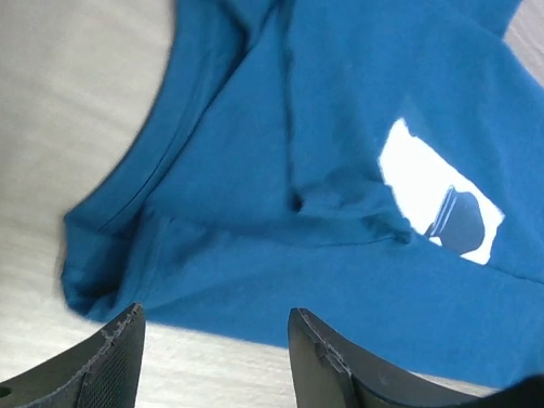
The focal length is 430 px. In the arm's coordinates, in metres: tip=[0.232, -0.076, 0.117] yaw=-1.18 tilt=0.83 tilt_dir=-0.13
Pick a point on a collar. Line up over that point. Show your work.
Collar: at (142, 173)
Going straight down, the gripper lands at: (140, 269)
Offset right in the picture ≈ 0.007 m
Offset up in the picture ≈ 0.050 m
Picture right, in the arm's axes = (cos(yaw), sin(yaw)) = (cos(-1.18), sin(-1.18)) = (0.381, -0.925)
Picture up, in the arm's axes = (-sin(yaw), cos(yaw)) = (0.925, 0.381)
Move = offset right × picture right + offset up × picture up = 0.007 × (0.381, -0.925) + 0.050 × (0.925, 0.381) = (0.049, 0.013) m
Goal = tip + move = (0.232, -0.076) + (0.049, 0.013) = (0.281, -0.063) m
Distance to move = √(0.049² + 0.013²) = 0.051 m
Lined up before the move (within 0.02 m)? 0.051 ≥ 0.02, so no
